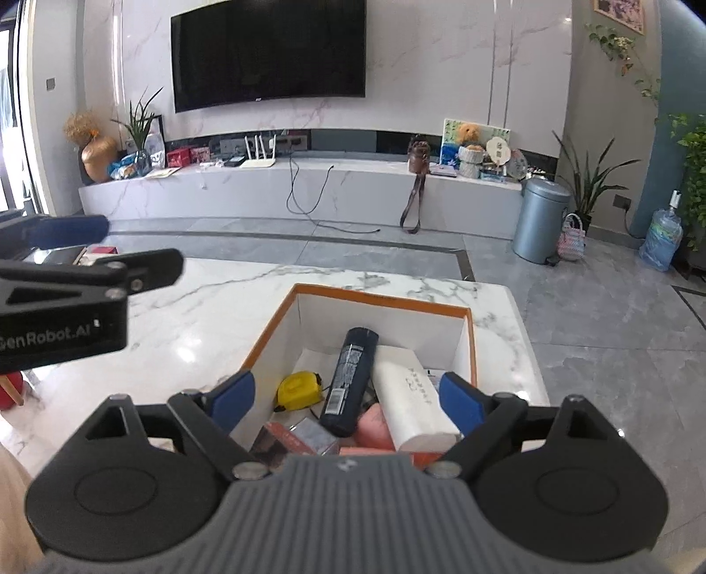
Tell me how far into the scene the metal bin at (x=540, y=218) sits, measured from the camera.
The metal bin at (x=540, y=218) sits about 136 cm away.
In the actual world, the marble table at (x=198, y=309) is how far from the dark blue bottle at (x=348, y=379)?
The distance is about 33 cm.
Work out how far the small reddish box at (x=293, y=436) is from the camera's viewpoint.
It's 28 cm away.
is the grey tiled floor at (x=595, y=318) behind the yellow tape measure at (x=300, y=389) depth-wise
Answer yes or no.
Yes.
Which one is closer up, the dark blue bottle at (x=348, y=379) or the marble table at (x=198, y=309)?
The dark blue bottle is in front.
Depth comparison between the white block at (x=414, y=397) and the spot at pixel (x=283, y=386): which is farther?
It would be the spot at pixel (x=283, y=386).
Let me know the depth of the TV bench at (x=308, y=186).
About 168 cm.
